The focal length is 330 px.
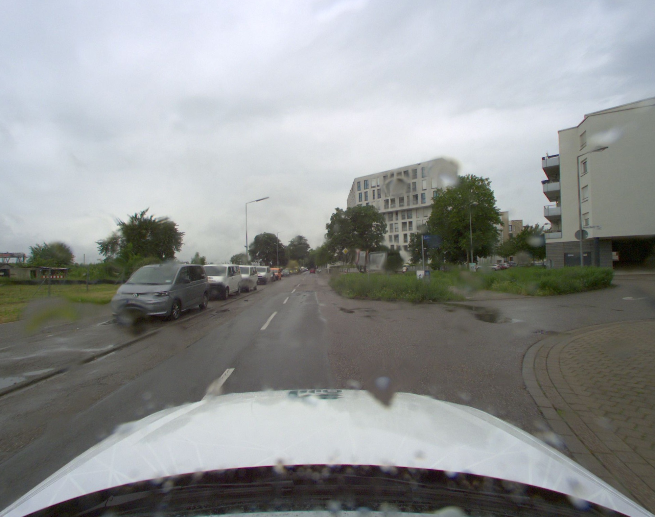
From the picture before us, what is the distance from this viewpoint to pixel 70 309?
1268 centimetres

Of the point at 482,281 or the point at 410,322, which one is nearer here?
the point at 410,322

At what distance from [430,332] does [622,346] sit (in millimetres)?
3158

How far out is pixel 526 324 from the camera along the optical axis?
819 centimetres

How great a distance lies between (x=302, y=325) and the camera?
8.55 metres

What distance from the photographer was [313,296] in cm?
1766

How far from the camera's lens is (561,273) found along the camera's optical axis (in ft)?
54.0

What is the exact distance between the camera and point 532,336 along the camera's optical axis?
23.0ft

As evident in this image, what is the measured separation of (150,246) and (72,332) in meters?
47.5

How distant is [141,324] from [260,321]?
3803 mm

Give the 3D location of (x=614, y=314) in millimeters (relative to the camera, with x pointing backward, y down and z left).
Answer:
(-9476, 1530, -7904)

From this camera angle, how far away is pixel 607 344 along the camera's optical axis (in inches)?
240

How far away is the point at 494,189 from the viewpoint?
52.7m

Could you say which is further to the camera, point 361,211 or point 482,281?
point 361,211

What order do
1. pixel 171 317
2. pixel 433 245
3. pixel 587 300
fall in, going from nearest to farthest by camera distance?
pixel 171 317 < pixel 587 300 < pixel 433 245

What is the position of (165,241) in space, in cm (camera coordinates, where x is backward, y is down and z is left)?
(-5297, -287, 2687)

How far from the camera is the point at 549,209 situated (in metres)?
38.3

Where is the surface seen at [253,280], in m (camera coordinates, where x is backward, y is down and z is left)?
(-24.76, 1.64, 5.76)

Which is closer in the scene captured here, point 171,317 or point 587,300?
point 171,317

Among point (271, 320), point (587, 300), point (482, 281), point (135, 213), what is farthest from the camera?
point (135, 213)

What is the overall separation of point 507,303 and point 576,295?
4037mm

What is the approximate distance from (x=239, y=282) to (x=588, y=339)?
58.0 feet

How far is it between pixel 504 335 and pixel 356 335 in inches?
122
